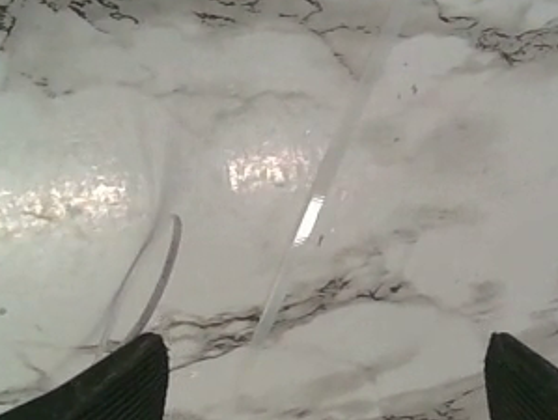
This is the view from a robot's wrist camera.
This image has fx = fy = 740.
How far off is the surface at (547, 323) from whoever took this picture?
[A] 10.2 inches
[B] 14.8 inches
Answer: A
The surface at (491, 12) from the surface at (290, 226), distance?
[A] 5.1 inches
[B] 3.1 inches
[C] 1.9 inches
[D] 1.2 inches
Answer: B
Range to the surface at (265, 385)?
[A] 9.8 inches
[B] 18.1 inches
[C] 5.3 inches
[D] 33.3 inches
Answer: A
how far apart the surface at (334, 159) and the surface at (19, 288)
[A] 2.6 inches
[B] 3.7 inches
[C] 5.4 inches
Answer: B
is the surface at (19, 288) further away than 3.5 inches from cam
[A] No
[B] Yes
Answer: B
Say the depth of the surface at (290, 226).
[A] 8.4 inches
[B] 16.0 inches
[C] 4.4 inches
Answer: A
